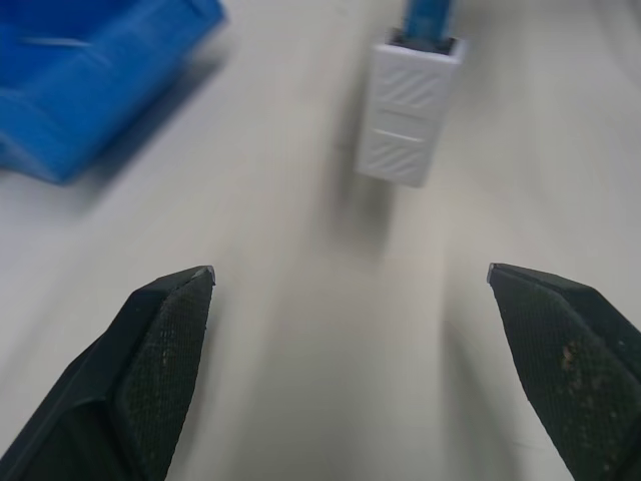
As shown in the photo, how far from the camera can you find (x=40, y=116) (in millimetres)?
125

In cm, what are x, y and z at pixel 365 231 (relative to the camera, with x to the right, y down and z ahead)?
(1.6, -0.4, 14.2)

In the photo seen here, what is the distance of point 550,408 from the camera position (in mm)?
73

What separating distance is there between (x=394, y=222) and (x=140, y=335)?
10.0 centimetres

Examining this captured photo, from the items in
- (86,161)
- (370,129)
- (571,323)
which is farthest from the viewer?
(86,161)

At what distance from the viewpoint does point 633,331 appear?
2.56 inches

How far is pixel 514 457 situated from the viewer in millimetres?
100

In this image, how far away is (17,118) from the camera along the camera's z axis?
0.402 feet

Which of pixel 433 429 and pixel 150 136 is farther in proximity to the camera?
pixel 150 136

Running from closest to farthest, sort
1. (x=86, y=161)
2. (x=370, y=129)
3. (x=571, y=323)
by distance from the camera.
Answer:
(x=571, y=323) → (x=370, y=129) → (x=86, y=161)

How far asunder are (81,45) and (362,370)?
0.473 ft

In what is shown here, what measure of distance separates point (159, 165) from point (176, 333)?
0.355ft

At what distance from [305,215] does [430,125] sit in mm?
61

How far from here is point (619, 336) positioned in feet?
0.209

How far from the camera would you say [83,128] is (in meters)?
0.137

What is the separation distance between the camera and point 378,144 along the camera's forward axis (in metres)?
0.107

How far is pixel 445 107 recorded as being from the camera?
94 millimetres

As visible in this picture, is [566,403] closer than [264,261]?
Yes

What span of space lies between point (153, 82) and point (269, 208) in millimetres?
72

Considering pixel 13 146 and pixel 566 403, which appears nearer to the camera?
pixel 566 403

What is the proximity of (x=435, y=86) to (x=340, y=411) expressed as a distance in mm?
87

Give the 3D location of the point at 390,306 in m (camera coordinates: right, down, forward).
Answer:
(0.022, 0.020, 0.126)

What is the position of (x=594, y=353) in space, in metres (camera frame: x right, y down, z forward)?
(0.044, 0.018, 0.063)
